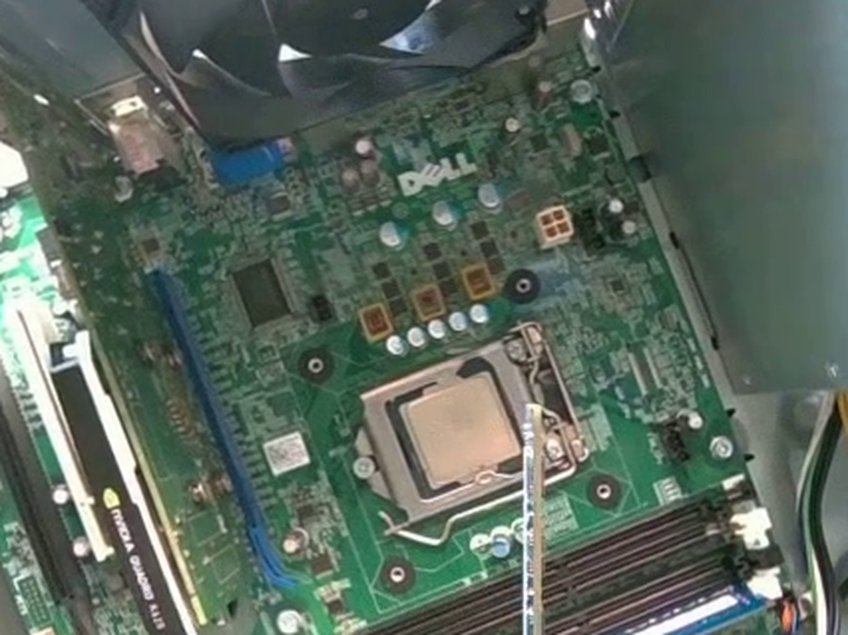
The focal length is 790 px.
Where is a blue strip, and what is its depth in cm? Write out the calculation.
Location: (162, 285)
Edges: (157, 269), (281, 586)
Size in pixels = √((281 - 157)² + (586 - 269)²) = 340 px
Actual size ≈ 11.1 cm
Distance from the camera = focal length × actual size / size in pixels = 790 × 11.1 / 340 = 25.8 cm
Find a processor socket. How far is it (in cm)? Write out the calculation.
Location: (440, 434)
Edges: (370, 481), (566, 397)
Size in pixels = √((566 - 370)² + (481 - 397)²) = 213 px
Actual size ≈ 7.1 cm
Distance from the camera = focal length × actual size / size in pixels = 790 × 7.1 / 213 = 26.3 cm
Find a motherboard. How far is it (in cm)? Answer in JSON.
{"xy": [233, 381], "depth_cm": 26.4}
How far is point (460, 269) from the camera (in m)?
0.268
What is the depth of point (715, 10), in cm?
19.6
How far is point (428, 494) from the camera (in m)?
0.262
